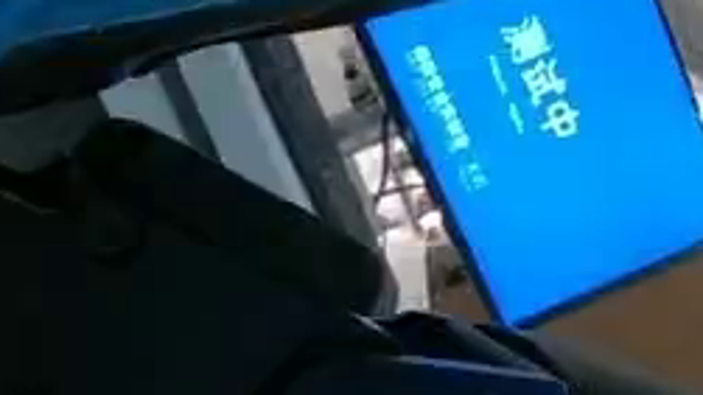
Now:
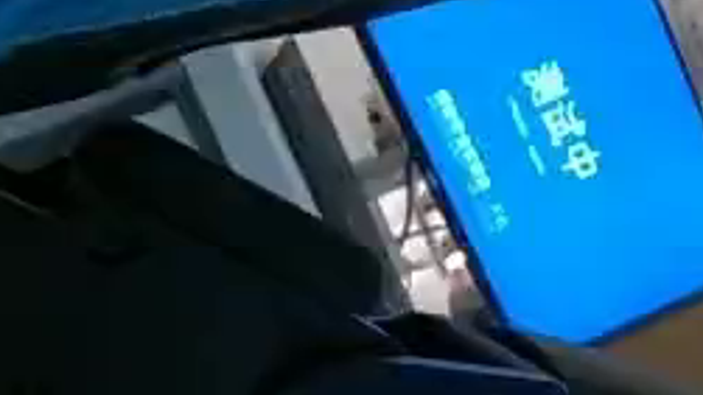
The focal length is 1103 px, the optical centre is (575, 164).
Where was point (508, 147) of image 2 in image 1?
[487, 104]
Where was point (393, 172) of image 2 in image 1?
[369, 129]
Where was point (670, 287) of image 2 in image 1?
[650, 249]
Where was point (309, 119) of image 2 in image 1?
[284, 74]
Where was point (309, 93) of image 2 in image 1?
[284, 48]
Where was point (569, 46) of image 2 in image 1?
[551, 3]
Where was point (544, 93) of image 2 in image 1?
[524, 51]
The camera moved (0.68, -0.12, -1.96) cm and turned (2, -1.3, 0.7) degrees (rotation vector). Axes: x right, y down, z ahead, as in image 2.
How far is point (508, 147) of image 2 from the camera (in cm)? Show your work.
Match in image 1: (487, 104)
Lens distortion: small
With the camera's turn undone = (487, 104) rotated by (-2, 1.3, -0.7) degrees = (512, 144)
Parallax in x = 512 - 508 = 4 px, too small to triangulate
Depth by eye ≈ 139.0 cm
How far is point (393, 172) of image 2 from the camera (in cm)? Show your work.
Match in image 1: (369, 129)
Lens distortion: small
With the camera's turn undone = (369, 129) rotated by (-2, 1.3, -0.7) degrees = (395, 170)
Parallax in x = 395 - 393 = 2 px, too small to triangulate
Depth by eye ≈ 148.7 cm
